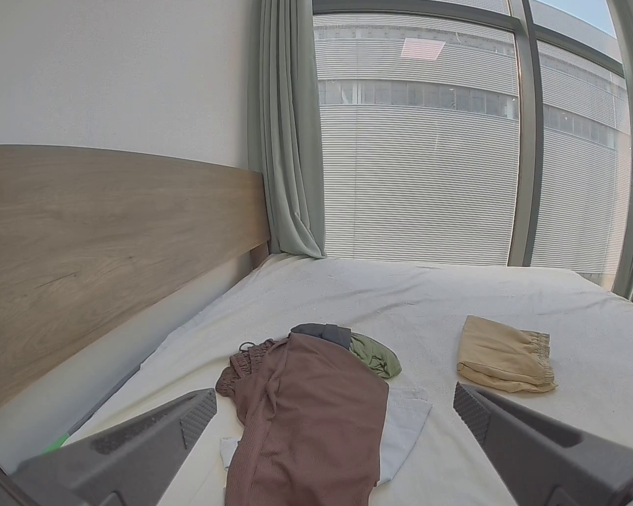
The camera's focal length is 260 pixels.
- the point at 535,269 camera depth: 1249 mm
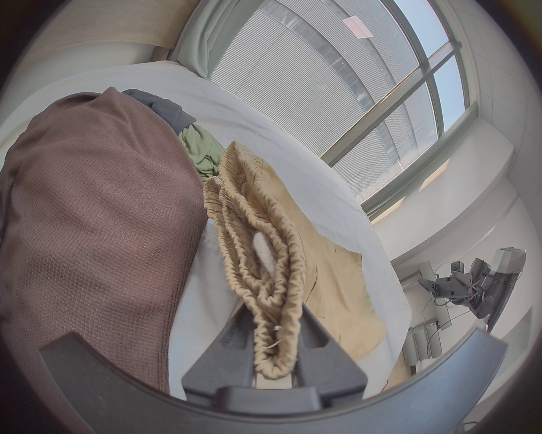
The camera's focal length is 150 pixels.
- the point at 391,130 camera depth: 1114 mm
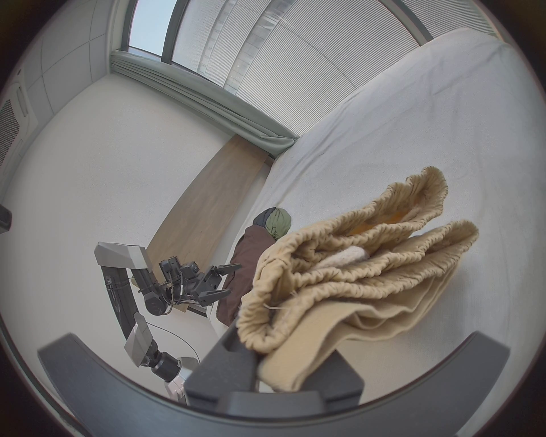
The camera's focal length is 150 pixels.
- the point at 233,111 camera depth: 1070 mm
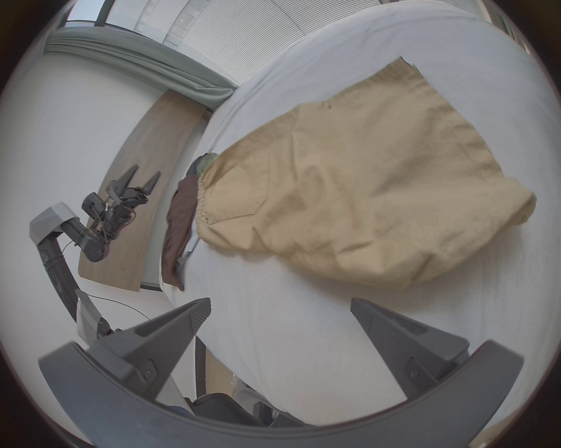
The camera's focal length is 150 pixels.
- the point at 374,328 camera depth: 65 mm
